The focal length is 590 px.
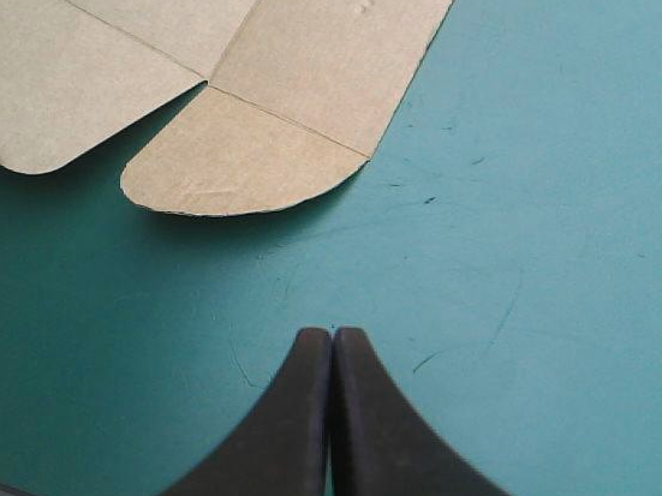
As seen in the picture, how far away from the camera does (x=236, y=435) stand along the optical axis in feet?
0.269

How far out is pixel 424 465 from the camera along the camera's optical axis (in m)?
0.075

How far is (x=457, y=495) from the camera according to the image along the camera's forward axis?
68mm

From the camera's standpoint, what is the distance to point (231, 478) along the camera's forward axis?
7.0 centimetres

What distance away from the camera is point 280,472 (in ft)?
0.236

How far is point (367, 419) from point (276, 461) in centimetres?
1.6

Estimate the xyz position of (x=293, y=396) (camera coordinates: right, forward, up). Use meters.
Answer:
(-0.006, 0.091, -0.023)

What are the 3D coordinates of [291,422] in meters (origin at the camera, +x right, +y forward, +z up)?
(-0.006, 0.085, -0.024)

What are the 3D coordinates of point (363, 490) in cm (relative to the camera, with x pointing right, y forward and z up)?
(0.4, 6.9, -2.7)

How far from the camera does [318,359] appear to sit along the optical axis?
103mm

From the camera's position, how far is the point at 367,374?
99 millimetres

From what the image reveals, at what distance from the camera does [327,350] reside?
10.8 cm

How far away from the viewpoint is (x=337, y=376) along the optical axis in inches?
3.98
